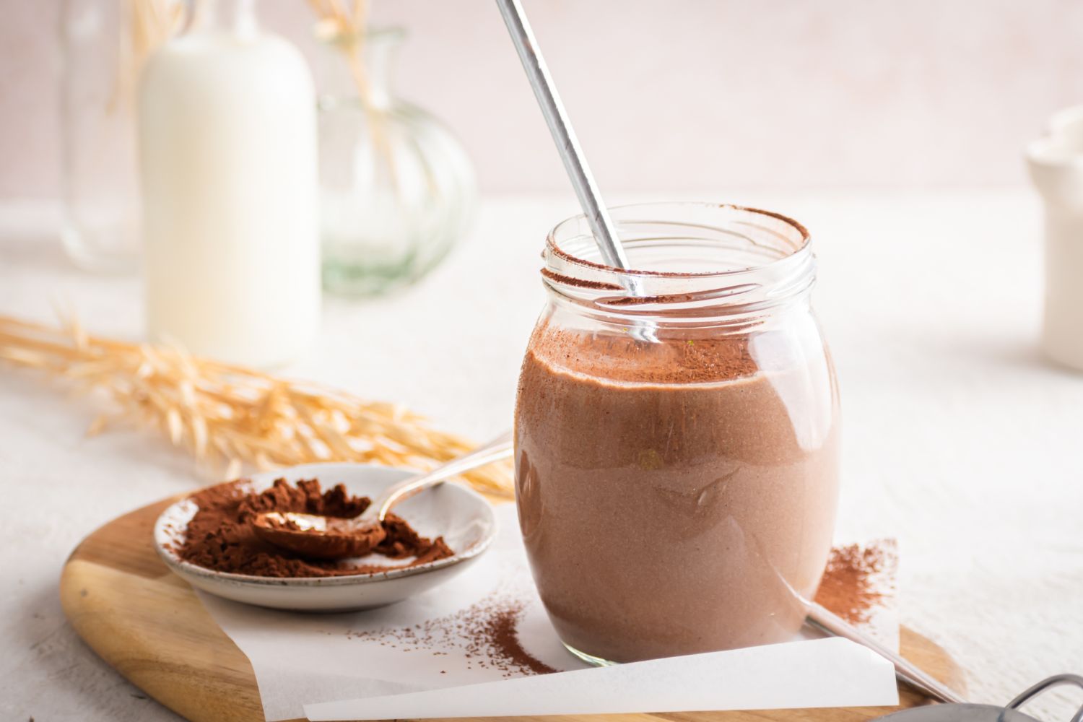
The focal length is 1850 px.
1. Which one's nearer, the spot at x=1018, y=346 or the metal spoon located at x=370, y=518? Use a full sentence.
Out of the spot at x=1018, y=346 and the metal spoon located at x=370, y=518, closest to the camera is the metal spoon located at x=370, y=518.
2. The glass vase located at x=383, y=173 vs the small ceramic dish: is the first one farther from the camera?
Yes
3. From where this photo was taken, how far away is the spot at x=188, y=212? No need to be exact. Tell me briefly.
The depth at the spot at x=188, y=212 is 71 cm.
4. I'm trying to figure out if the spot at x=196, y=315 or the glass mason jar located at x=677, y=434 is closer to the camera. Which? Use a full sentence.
In the comparison between the spot at x=196, y=315 and the glass mason jar located at x=677, y=434, the closer to the camera is the glass mason jar located at x=677, y=434.
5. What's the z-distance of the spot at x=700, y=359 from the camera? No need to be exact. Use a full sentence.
The spot at x=700, y=359 has a depth from the camera of 43 cm.
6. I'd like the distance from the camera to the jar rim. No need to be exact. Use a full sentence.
The jar rim lies at roughly 48 cm from the camera.
